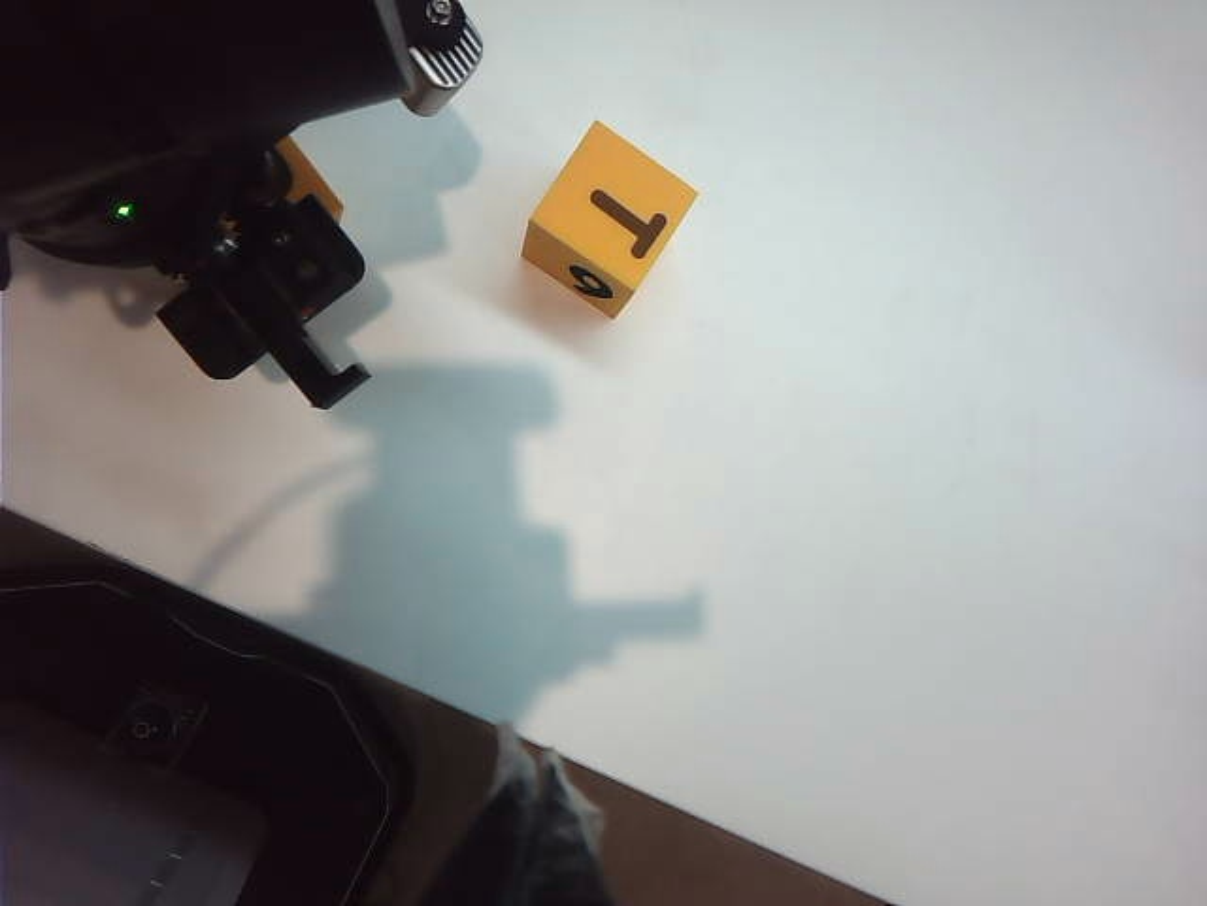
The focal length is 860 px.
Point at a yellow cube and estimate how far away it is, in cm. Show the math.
Position in the image: (613, 208)
Opposite edges: (564, 282), (647, 158)
Apparent size = sqrt((647 - 564)**2 + (282 - 158)**2) = 149 px
Physical size ~ 6.2 cm
Depth = focal length * physical size / apparent size = 860 * 6.2 / 149 = 35.8 cm
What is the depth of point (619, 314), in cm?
39.1
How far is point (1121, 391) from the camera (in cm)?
43.4
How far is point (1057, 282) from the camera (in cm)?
43.2
